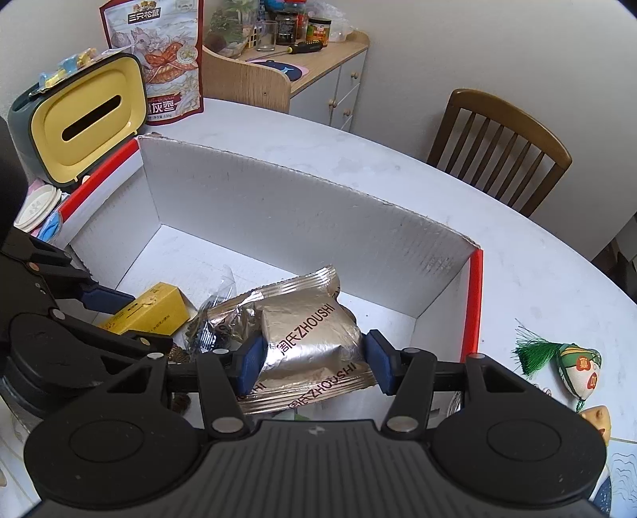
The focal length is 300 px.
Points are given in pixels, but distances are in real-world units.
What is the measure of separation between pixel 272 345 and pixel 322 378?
0.092 feet

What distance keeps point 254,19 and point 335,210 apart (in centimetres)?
67.1

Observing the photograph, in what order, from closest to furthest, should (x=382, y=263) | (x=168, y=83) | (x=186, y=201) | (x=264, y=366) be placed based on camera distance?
(x=264, y=366) → (x=382, y=263) → (x=186, y=201) → (x=168, y=83)

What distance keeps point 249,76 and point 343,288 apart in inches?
15.34

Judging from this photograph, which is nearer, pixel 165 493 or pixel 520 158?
pixel 165 493

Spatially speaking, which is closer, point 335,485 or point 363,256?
point 335,485

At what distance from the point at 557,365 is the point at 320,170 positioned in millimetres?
369

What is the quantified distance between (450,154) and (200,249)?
0.898 meters

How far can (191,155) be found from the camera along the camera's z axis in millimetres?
199

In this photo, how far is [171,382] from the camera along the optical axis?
0.080 meters

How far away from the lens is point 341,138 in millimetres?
409

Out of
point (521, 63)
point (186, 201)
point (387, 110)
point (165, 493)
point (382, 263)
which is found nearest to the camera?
point (165, 493)

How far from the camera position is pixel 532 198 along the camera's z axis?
0.796m

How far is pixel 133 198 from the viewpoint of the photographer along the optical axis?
22.2 centimetres

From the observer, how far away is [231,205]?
0.741ft

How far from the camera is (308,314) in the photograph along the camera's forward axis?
0.143 metres

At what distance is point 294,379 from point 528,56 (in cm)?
105.6

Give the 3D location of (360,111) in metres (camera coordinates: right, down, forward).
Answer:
(0.164, -0.566, 0.978)

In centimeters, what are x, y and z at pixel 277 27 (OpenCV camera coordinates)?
(-10.1, -62.0, 58.5)

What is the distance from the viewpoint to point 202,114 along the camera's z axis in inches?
16.30

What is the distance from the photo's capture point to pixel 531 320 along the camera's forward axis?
27.5 cm

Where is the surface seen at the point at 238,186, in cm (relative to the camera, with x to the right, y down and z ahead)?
(-5.7, -5.9, 21.0)

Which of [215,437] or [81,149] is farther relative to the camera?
[81,149]
